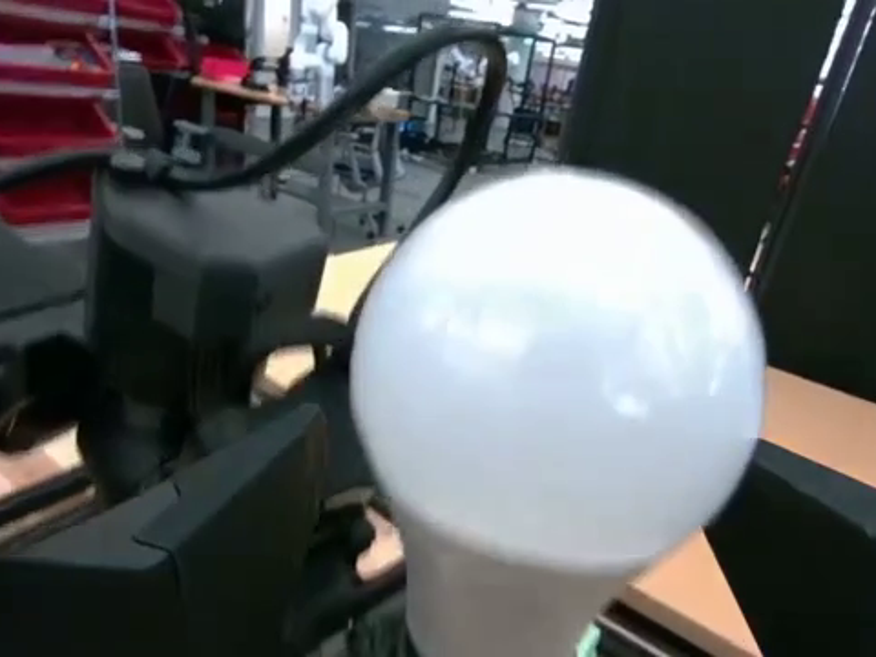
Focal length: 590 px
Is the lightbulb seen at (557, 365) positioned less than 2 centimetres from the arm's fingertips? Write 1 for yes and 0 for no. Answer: 0
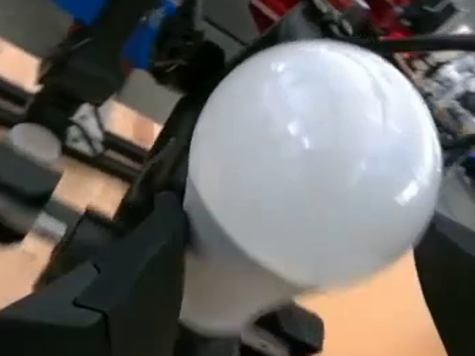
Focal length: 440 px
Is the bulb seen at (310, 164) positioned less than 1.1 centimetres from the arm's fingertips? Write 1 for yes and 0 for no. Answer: 0
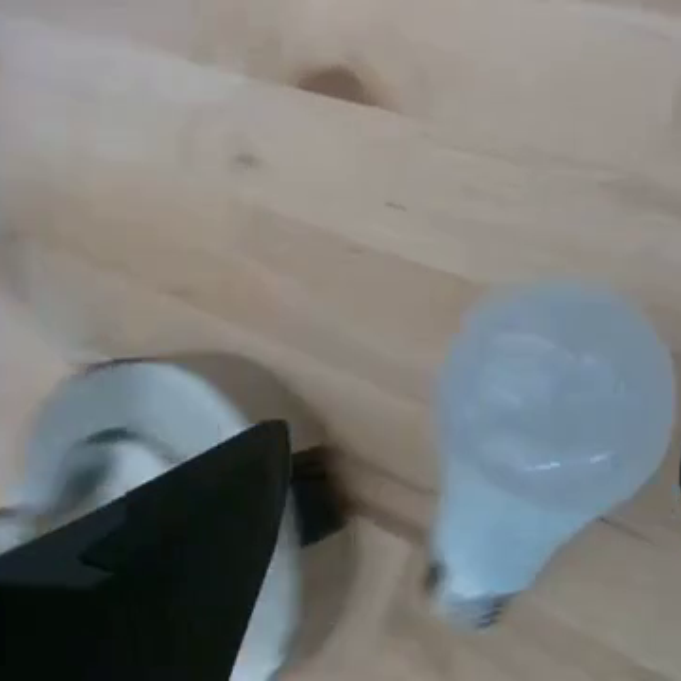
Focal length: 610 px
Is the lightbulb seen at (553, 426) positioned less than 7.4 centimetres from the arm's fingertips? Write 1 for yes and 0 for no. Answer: 1
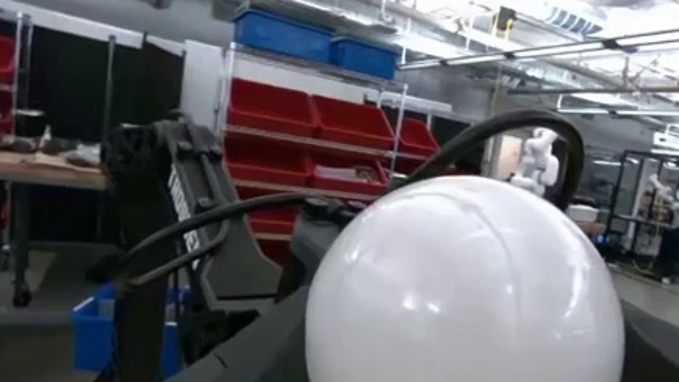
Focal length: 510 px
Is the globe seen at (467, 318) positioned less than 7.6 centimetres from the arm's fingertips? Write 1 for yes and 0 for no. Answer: 1
